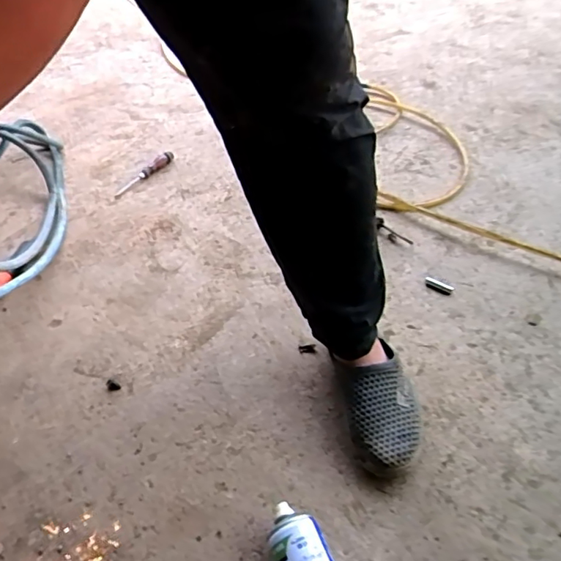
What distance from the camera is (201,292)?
95.2cm

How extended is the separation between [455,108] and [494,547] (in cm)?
108.3

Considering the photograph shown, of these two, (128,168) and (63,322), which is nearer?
(63,322)

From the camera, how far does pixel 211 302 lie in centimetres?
93.5

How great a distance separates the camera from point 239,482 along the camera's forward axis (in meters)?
0.70

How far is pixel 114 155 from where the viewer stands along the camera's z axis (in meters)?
1.30

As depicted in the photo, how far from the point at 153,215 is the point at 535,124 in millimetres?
931

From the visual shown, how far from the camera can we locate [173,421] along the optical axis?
775 millimetres

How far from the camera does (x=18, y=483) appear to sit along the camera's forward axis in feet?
2.39

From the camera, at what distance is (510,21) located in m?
1.75

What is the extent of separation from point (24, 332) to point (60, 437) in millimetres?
248

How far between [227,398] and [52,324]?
365mm

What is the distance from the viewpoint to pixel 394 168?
117.7 centimetres

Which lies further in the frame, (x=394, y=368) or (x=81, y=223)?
(x=81, y=223)

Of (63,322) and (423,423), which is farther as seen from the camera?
(63,322)

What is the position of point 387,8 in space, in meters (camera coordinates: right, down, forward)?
(0.371, -0.940, 1.772)

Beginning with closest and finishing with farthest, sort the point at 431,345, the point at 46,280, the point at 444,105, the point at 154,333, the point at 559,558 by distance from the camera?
the point at 559,558 → the point at 431,345 → the point at 154,333 → the point at 46,280 → the point at 444,105

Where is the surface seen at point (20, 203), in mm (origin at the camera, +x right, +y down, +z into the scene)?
(-597, -177, 1176)

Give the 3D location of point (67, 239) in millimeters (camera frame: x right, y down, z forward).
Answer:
(-445, -87, 1073)

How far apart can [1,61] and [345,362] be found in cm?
58.4

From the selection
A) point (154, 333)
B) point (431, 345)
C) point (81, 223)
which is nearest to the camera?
point (431, 345)

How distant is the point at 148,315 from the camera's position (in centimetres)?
92.7

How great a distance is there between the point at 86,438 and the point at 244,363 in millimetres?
261
